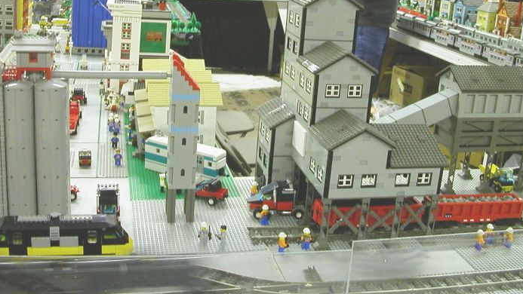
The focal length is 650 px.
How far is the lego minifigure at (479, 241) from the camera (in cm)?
127.5
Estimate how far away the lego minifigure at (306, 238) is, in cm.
124.9
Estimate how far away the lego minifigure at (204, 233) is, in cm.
123.5
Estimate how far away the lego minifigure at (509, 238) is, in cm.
129.0
